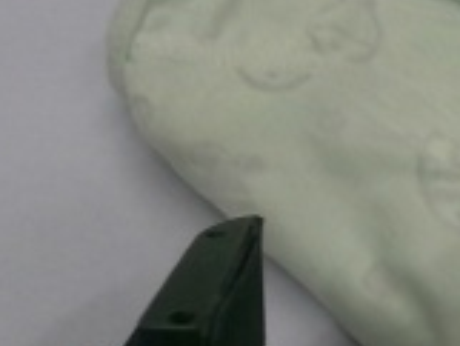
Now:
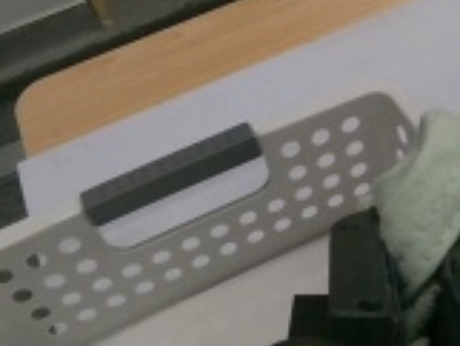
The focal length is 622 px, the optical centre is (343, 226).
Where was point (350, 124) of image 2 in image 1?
out of view
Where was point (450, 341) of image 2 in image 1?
on the gripper
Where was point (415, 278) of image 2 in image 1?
moved
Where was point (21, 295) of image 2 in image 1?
out of view
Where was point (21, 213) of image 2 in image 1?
out of view
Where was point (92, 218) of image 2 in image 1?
out of view
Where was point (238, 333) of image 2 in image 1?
out of view
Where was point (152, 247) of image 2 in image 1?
out of view
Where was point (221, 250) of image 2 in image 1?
out of view
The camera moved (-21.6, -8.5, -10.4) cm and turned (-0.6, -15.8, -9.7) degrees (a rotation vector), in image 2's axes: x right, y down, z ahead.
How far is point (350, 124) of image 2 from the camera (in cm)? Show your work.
Match in image 1: out of view, so can't triangulate
Estimated depth ≈ 28.5 cm
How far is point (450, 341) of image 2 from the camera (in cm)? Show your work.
Match in image 1: it moves with the camera, so can't triangulate
Estimated depth ≈ 8.7 cm
